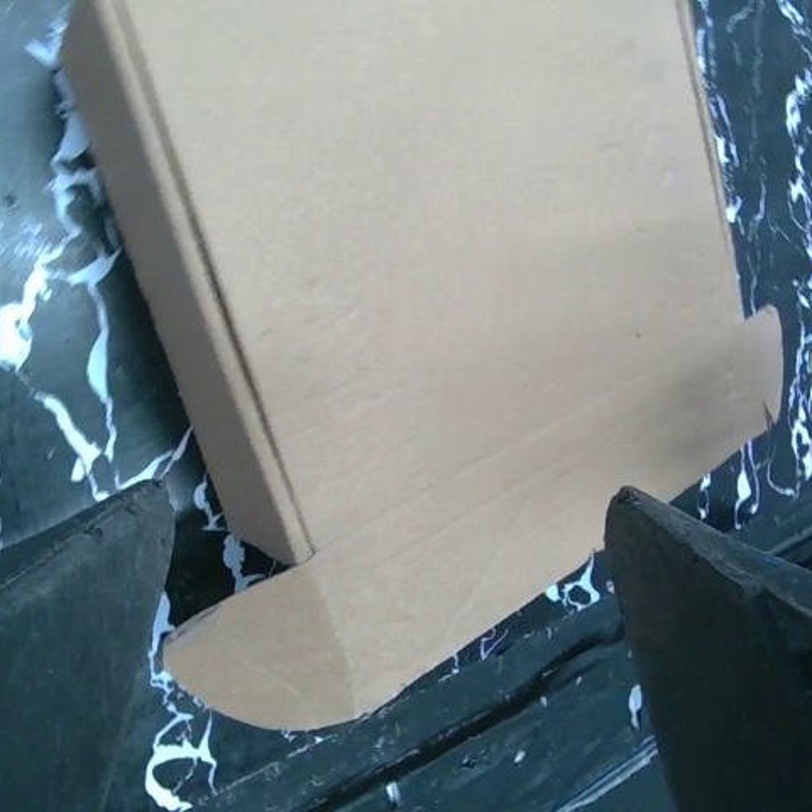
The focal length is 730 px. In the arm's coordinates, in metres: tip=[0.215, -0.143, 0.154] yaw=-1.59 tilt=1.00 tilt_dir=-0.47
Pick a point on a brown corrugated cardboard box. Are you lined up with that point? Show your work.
Brown corrugated cardboard box: at (413, 186)
Where the gripper would land if it went straight down: (167, 455)
Gap right in the picture ~ 0.061 m
Gap up in the picture ~ 0.092 m
Picture right, in the arm's axes = (cos(yaw), sin(yaw)) = (cos(-1.59), sin(-1.59)) = (-0.019, -1.000)
Picture up, in the arm's axes = (-sin(yaw), cos(yaw)) = (1.000, -0.019)
Move = gap right * picture right + gap up * picture up = 0.061 * (-0.019, -1.000) + 0.092 * (1.000, -0.019) = (0.091, -0.063) m
Target = tip + move = (0.215, -0.143) + (0.091, -0.063) = (0.306, -0.206) m
Length of the move = sqrt(0.091**2 + (-0.063)**2) = 0.111 m
Lined up (within 0.02 m)? 0.111 >= 0.02, so no
